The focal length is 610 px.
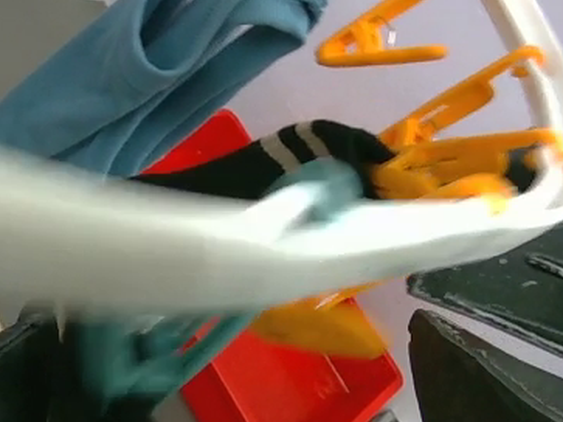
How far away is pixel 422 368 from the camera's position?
0.141 meters

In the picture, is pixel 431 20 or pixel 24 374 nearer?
pixel 24 374

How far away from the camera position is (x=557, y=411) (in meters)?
0.087

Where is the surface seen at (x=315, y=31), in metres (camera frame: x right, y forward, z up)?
(0.045, 0.848, 0.243)

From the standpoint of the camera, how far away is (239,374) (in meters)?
0.687

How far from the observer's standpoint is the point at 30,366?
0.123 meters

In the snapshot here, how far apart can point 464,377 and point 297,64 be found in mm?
793

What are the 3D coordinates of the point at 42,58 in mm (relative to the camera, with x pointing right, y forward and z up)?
(-307, 766, 196)

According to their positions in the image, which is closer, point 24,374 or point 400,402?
point 24,374

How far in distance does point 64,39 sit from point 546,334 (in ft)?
2.560

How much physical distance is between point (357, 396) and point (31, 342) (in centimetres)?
68.6

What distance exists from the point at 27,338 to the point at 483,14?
0.726 metres

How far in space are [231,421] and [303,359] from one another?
8.78 inches

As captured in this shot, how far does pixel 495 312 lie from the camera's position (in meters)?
0.193

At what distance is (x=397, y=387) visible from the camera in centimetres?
76.3

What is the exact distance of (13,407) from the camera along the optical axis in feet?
0.372

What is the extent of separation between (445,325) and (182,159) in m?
0.733

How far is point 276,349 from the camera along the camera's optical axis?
756 mm

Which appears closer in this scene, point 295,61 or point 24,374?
point 24,374

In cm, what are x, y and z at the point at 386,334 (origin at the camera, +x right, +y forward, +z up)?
(14.5, 84.4, -17.1)

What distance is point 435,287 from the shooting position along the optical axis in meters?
0.185
